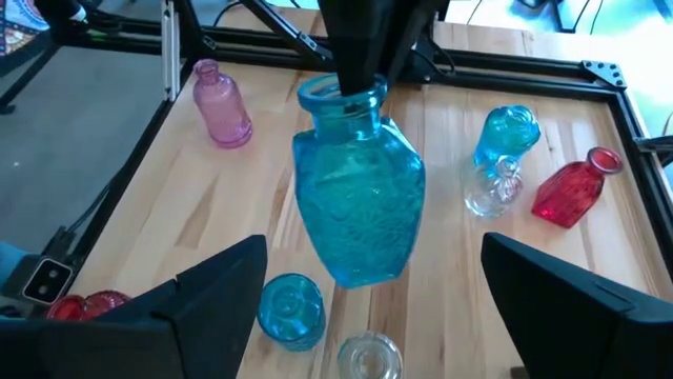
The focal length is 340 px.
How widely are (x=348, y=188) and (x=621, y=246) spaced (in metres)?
0.463

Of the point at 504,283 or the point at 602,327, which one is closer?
the point at 602,327

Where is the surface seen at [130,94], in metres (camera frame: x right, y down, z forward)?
(-1.081, -0.483, 1.718)

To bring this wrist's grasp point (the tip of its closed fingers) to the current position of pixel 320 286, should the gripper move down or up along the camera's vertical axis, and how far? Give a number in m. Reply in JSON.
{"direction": "down", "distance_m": 0.099}

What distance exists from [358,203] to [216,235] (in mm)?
340

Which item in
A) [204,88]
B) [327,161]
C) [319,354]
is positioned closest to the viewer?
[327,161]

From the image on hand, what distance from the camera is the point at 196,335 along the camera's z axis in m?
0.064

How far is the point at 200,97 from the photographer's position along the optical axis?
1.472 ft

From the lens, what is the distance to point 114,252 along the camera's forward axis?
0.432 metres

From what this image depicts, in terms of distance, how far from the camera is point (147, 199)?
0.473 meters

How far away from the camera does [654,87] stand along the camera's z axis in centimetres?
58.9

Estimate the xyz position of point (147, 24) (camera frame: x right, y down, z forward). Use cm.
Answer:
(-37.7, -31.6, 65.0)

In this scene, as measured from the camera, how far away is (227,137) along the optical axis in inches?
19.77

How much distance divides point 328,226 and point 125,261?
383 mm

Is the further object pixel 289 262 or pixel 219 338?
pixel 289 262

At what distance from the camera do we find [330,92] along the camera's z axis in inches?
6.76

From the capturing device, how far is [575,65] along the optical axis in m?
0.593

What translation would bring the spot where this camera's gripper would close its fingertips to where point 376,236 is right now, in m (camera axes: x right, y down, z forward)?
(0.006, 0.005, 0.060)

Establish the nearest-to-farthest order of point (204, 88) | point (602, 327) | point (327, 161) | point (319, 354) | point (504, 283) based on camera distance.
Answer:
point (602, 327) < point (504, 283) < point (327, 161) < point (319, 354) < point (204, 88)

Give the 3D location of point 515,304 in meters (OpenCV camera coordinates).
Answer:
(0.045, 0.030, 0.088)

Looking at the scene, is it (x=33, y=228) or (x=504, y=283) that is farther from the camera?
(x=33, y=228)

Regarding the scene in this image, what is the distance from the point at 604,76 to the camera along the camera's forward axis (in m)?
0.574

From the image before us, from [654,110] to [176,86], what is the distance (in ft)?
2.624

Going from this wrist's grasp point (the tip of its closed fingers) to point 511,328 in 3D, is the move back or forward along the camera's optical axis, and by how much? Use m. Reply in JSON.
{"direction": "back", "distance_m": 0.019}

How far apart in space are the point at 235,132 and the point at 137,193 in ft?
0.527

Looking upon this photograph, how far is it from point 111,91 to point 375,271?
2041 mm

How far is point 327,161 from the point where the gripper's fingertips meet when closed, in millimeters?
60
